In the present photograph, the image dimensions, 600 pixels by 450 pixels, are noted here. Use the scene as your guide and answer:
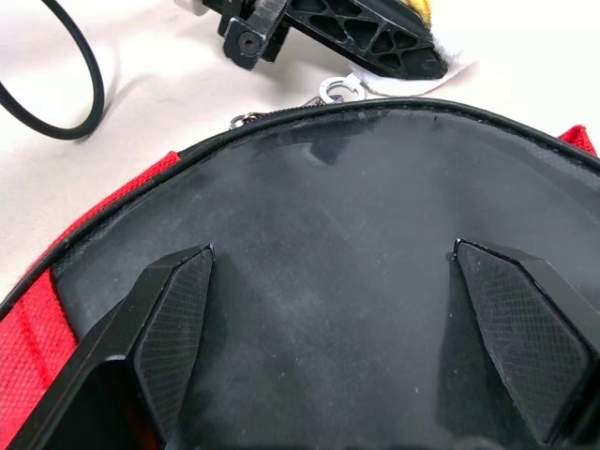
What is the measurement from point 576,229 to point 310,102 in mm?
108

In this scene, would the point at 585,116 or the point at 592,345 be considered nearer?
the point at 592,345

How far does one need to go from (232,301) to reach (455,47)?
13.6 centimetres

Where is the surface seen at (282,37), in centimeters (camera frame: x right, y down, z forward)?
(-0.5, -7.9, 15.6)

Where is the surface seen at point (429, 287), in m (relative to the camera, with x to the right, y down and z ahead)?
(0.037, 0.017, 0.100)

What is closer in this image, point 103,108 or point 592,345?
point 592,345

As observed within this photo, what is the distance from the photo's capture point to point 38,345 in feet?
0.290

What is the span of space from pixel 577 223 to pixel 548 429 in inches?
2.86

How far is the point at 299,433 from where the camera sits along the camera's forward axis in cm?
8.2

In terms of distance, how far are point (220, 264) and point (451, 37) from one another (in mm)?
130

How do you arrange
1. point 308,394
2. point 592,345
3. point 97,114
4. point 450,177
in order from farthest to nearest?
point 97,114, point 450,177, point 308,394, point 592,345

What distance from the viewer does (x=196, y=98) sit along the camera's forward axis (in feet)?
0.574

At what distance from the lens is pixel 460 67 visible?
158mm

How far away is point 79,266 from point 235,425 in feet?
0.188

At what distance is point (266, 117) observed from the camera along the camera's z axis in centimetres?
12.6

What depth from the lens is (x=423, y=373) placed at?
93 mm

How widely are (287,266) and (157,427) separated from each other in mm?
49

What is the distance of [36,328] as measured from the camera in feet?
0.301

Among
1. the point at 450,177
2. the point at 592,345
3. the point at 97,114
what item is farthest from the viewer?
the point at 97,114

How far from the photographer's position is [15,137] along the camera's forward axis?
0.552ft

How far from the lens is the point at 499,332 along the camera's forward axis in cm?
8.3

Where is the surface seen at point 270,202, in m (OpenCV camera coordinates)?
(-0.007, -0.007, 0.115)

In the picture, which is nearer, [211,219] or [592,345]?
[592,345]
